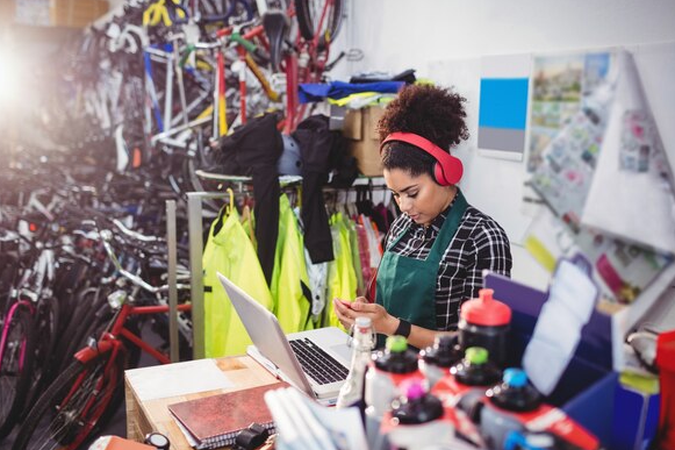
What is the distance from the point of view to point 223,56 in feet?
16.1

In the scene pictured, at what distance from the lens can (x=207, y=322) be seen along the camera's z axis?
9.31ft

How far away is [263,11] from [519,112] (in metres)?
2.34

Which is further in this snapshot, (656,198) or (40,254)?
(40,254)

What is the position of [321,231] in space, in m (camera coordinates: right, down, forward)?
(-0.07, 0.03, 2.81)

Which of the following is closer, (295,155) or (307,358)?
(307,358)

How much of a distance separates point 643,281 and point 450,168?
0.88m

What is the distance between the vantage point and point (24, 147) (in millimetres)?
7320

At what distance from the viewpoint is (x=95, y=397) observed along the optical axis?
9.55 feet

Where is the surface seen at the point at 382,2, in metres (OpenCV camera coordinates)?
(0.25, -1.24, 3.57)

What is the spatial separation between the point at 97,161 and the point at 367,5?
13.0 ft

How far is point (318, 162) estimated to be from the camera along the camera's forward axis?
2780mm

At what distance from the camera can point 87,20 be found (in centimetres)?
837

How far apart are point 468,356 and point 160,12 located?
5566 millimetres

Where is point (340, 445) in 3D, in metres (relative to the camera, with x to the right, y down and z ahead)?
(0.00, 0.32, 0.91)

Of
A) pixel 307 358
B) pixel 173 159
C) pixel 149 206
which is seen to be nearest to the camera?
pixel 307 358

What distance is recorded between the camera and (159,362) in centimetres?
355

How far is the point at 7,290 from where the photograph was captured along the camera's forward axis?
4.20 metres

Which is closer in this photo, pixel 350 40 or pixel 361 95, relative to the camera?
pixel 361 95

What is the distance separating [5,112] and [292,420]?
923 cm

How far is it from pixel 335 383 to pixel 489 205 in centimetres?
144

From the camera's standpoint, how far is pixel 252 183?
279cm

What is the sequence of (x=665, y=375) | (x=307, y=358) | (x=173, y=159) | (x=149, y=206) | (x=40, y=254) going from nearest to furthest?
(x=665, y=375) < (x=307, y=358) < (x=40, y=254) < (x=149, y=206) < (x=173, y=159)
